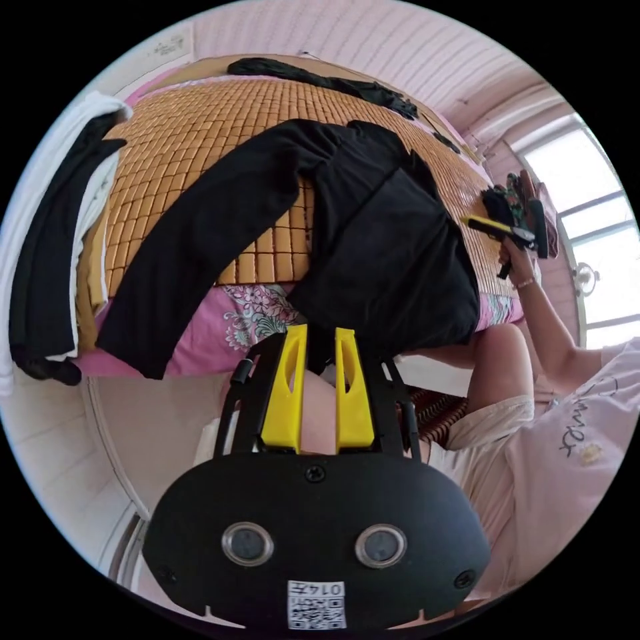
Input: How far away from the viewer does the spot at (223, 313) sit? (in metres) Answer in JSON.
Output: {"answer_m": 0.248}
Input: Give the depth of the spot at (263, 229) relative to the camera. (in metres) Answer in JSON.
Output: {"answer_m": 0.267}
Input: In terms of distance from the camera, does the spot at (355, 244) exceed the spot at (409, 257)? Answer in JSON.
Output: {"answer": false}
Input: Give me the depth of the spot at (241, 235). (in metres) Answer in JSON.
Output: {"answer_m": 0.252}
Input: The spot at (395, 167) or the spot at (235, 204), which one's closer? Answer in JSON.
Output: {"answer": "spot at (235, 204)"}
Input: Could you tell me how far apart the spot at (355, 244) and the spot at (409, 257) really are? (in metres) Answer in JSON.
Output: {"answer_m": 0.141}
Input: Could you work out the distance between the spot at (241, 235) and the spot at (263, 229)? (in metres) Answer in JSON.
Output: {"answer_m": 0.038}
